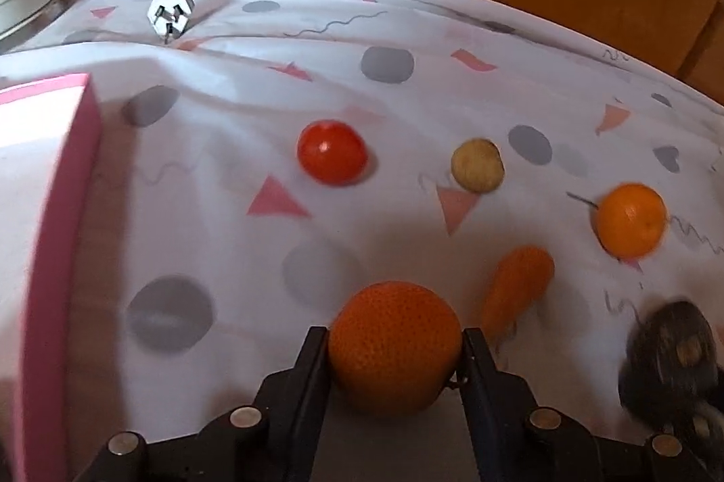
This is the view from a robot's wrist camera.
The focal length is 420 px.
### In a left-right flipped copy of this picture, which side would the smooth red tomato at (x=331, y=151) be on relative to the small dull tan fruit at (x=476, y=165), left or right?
right

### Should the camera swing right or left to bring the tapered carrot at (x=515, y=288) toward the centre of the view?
right

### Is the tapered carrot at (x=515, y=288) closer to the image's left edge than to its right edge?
no

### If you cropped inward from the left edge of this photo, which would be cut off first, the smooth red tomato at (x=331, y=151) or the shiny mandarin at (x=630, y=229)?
the smooth red tomato

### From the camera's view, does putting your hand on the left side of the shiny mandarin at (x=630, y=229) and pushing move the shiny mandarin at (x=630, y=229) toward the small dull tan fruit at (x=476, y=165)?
no

